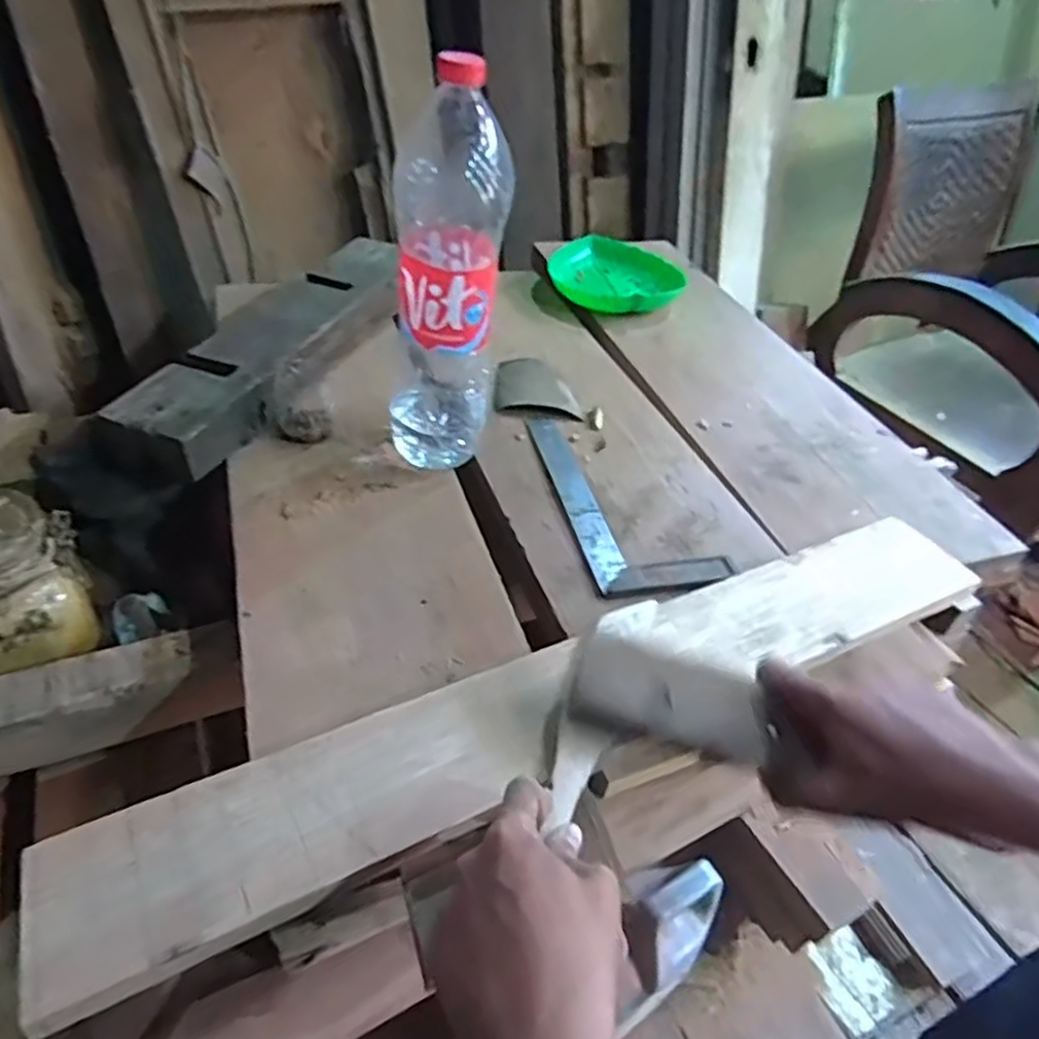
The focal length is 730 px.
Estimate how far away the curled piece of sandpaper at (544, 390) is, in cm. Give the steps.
Endpoints: (493, 404), (583, 414)
Physical size: about 9.8 cm
Apparent size = sqrt((583 - 493)^2 + (414 - 404)^2) = 91 px
Distance = focal length * physical size / apparent size = 730 * 9.8 / 91 = 78.6 cm
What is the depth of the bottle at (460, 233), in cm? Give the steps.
Endpoints: (455, 50), (449, 469)
Physical size: about 34.0 cm
Apparent size = sqrt((455 - 449)^2 + (469 - 50)^2) = 419 px
Distance = focal length * physical size / apparent size = 730 * 34.0 / 419 = 59.2 cm
